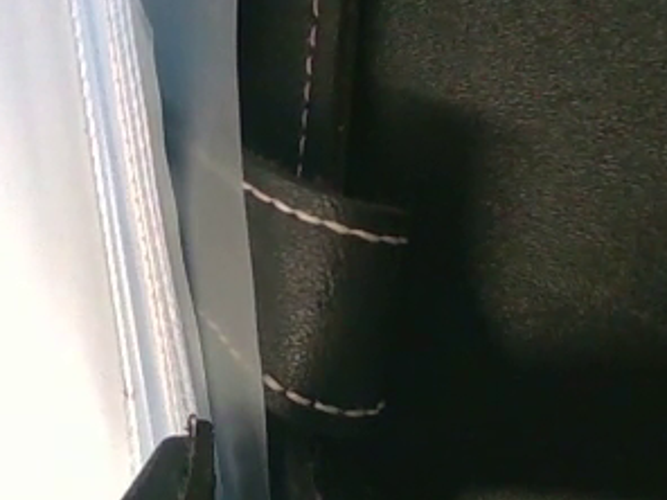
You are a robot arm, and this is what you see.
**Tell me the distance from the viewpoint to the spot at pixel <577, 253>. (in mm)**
83 mm

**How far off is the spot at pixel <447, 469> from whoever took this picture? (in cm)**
9.2 cm

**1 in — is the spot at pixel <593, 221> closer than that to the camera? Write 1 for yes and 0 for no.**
0

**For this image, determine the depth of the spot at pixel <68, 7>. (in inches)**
3.5 in

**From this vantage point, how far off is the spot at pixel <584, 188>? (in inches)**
3.2 in

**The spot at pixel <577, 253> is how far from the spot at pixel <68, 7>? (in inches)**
2.2 in

